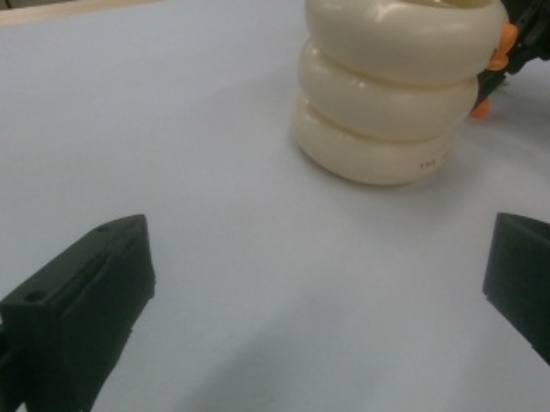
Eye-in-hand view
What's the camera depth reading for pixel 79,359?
62 mm.

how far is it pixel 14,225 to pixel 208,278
100 mm.

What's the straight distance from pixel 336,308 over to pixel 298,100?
128 mm.

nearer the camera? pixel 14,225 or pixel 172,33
Pixel 14,225.

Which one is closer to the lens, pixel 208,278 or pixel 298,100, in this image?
Pixel 208,278.

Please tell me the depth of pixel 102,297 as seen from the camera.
69 mm.

